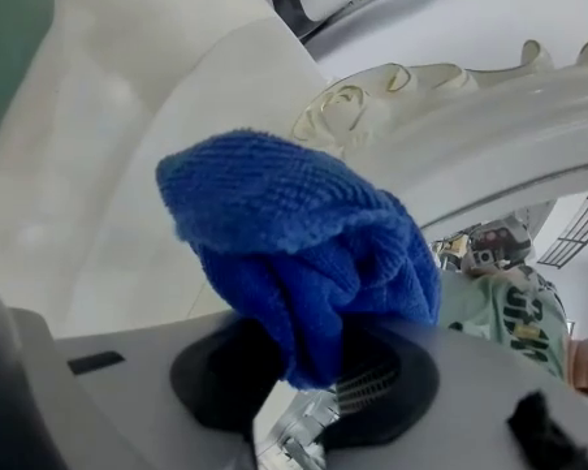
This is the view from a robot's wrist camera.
- Estimate the distance from the camera to the spot at pixel (224,207).
- 6.8 cm
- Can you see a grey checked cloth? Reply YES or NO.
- NO
- Checking: how far is the cloth seen at (305,242) from my camera right now?
- 6.7 cm
